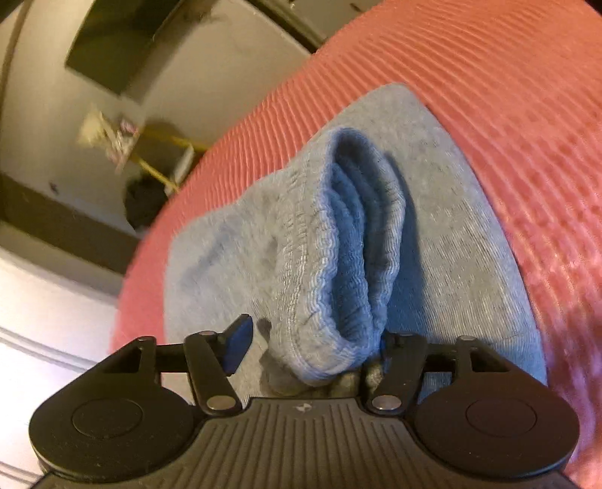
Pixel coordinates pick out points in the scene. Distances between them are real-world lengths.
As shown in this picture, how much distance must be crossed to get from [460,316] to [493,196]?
0.268 feet

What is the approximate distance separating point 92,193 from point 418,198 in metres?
3.016

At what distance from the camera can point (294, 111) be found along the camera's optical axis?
360 mm

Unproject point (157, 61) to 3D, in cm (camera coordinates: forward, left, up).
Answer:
(137.7, 102.0, 134.4)

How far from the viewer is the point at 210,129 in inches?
76.84

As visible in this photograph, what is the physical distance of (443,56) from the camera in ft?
0.670

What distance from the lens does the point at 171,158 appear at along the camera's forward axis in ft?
6.700

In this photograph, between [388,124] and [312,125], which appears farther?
[312,125]

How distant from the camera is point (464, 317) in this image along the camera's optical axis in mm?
122

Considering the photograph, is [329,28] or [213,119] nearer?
[329,28]

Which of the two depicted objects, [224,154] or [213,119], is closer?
[224,154]

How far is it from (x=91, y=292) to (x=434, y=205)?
2.147 m

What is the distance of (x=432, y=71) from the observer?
0.685 ft

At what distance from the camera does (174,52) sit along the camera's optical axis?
1361mm

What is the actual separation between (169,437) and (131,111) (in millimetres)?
2361

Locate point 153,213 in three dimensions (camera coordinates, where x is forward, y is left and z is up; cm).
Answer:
(197.8, 121.1, 33.8)

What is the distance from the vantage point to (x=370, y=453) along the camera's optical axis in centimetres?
4.5

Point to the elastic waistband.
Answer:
(339,263)
